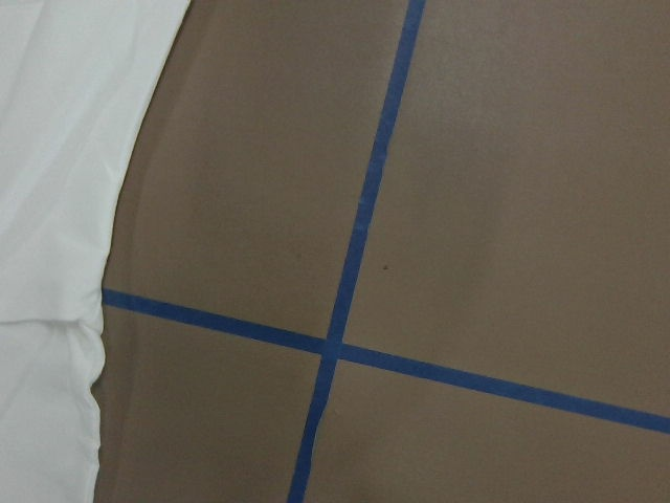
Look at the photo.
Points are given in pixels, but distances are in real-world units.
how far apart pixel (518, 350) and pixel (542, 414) 4.2 cm
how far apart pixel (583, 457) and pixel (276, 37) 32.4 cm
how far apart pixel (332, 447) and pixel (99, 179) 21.8 cm
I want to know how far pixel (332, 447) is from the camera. 29.9 cm
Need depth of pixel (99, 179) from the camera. 29.6 cm
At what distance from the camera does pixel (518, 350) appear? 30.0 cm
